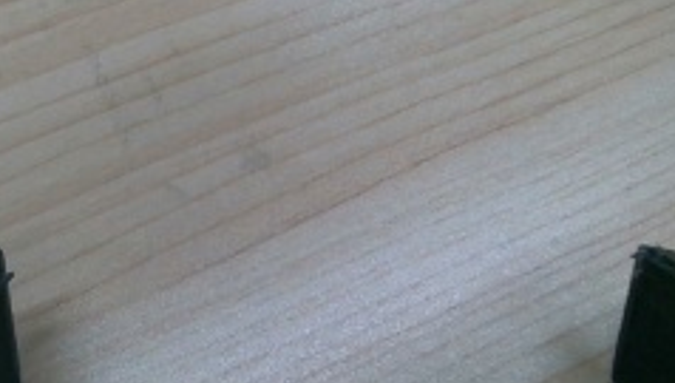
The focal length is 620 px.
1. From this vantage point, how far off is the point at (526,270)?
11.0 cm
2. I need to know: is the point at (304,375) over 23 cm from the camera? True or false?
False
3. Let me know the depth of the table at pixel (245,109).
12.1 cm
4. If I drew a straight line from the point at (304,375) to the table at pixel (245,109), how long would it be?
5.3 cm
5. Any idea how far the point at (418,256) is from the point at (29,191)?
7.1 cm
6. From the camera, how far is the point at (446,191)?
11.6 cm
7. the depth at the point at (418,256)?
10.9 cm
